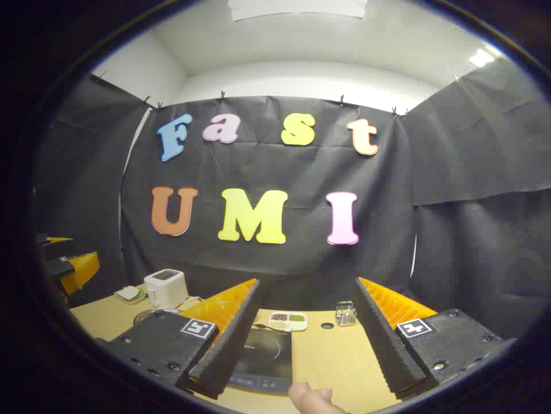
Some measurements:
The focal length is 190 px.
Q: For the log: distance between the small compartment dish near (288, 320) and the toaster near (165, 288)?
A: The distance separating the small compartment dish near (288, 320) and the toaster near (165, 288) is roughly 55.0 cm.
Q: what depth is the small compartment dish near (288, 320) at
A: The photo places the small compartment dish near (288, 320) at a depth of 64.6 cm.
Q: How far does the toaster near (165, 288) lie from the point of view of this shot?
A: Looking through the camera, the toaster near (165, 288) is about 62.0 cm away.
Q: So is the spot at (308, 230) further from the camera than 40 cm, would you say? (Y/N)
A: Y
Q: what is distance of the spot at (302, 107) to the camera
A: From the lens, the spot at (302, 107) is about 108.8 cm away.
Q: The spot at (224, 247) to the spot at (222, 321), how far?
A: The straight-line distance between the spot at (224, 247) and the spot at (222, 321) is 92.6 cm.
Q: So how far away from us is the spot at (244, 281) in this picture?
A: The distance from the camera to the spot at (244, 281) is 91.6 cm.
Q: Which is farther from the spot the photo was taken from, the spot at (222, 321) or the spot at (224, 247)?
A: Of the spot at (222, 321) and the spot at (224, 247), the one with the larger depth is the spot at (224, 247).
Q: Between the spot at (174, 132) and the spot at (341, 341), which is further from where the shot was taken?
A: Of the spot at (341, 341) and the spot at (174, 132), the one sitting further away is the spot at (174, 132).
